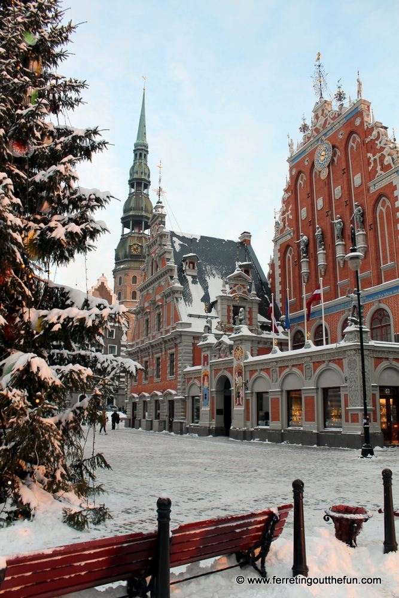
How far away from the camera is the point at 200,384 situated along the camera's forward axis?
110ft

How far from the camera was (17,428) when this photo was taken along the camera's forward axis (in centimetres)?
621

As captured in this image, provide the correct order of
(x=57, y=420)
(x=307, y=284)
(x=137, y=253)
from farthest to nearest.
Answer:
(x=137, y=253) → (x=307, y=284) → (x=57, y=420)

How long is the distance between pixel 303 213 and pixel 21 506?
95.4 feet

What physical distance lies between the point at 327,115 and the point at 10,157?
27629mm

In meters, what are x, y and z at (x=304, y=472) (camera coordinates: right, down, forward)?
(2.87, 4.72, 13.16)

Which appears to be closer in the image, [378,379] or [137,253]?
[378,379]

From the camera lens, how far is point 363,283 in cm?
2678

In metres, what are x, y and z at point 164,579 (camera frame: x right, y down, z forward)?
(-0.30, 2.39, 4.11)

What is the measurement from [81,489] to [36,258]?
364 centimetres

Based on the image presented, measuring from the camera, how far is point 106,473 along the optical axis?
1303cm

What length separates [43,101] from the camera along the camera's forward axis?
7.79 meters

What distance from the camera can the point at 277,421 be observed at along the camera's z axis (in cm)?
2456

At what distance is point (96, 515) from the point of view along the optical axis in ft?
23.8

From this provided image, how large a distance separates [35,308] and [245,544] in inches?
186

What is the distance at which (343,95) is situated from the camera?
30250 mm

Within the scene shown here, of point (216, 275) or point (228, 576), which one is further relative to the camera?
point (216, 275)

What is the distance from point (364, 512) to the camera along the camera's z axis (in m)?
6.02

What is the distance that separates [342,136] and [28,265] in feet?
86.6

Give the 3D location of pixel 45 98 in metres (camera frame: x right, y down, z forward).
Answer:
(-2.60, -3.39, 8.14)

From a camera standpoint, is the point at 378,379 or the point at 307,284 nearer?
the point at 378,379

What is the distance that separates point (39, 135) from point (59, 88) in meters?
1.06

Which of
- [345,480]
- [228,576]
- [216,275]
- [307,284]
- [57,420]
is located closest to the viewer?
[228,576]
